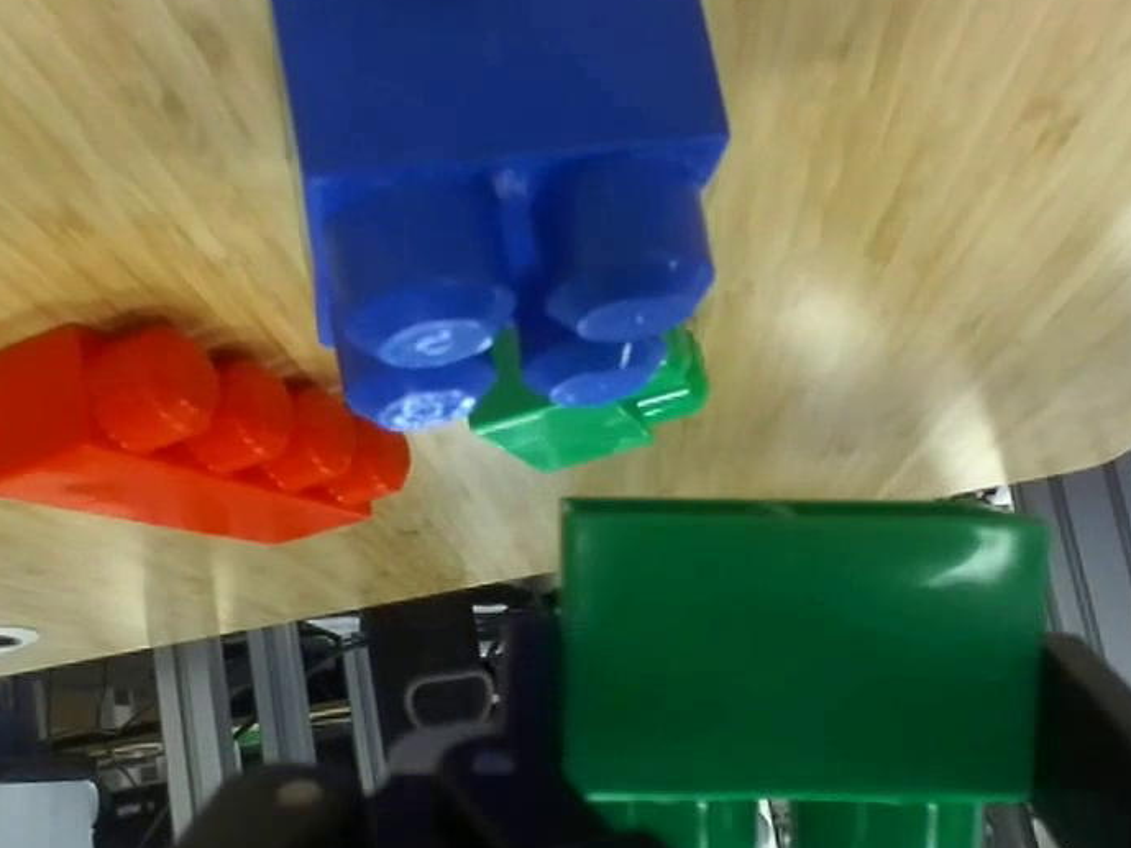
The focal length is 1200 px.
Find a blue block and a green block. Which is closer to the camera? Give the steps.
Blue block: pixel (511, 74), depth ~ 17.5 cm
Green block: pixel (796, 647), depth ~ 15.0 cm
Compare the depths: 15.0 < 17.5
Answer: green block
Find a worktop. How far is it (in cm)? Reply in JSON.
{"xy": [934, 278], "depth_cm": 35.7}
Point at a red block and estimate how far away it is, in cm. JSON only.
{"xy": [169, 451], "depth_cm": 30.1}
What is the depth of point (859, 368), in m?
0.436
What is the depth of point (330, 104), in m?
0.170
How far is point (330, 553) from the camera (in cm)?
57.8
